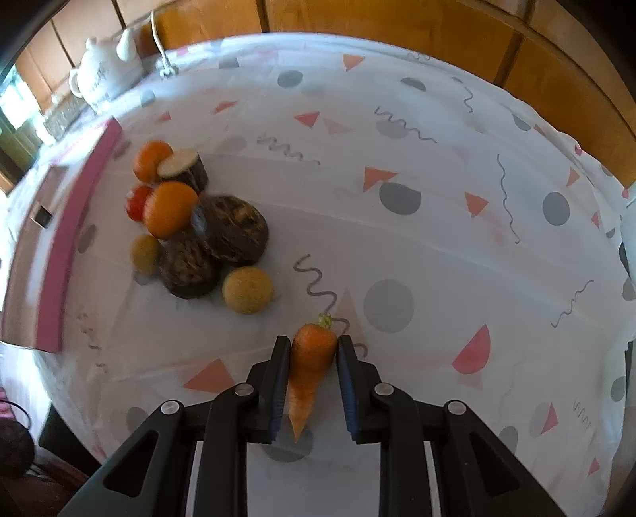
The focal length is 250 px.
1. The carrot @ column 312, row 358 — depth?
Around 10.6 cm
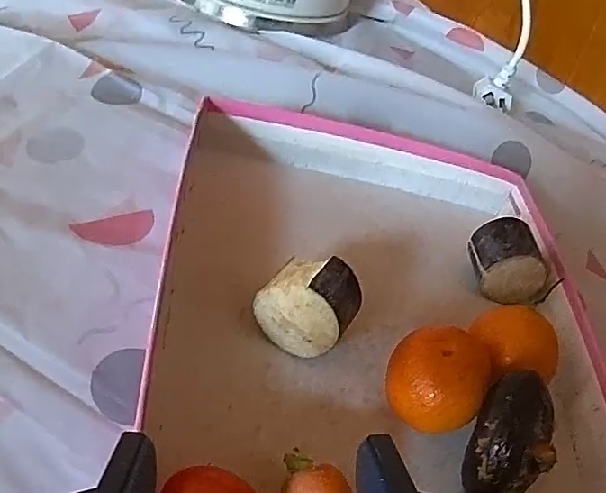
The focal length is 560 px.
2. The point at column 382, row 234 — depth?
Around 26.9 cm
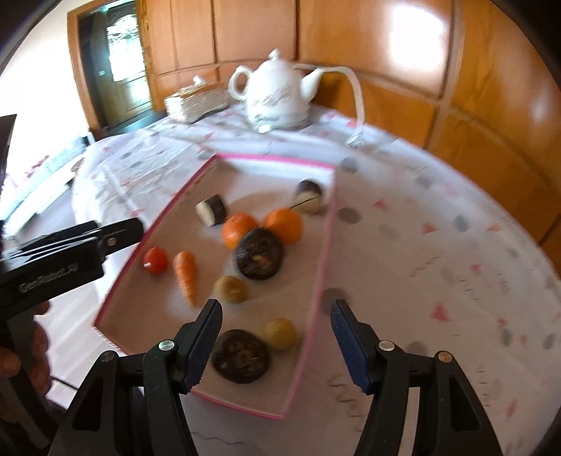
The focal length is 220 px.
3. The yellowish fruit @ column 279, row 333 — depth?
Around 15.0 cm
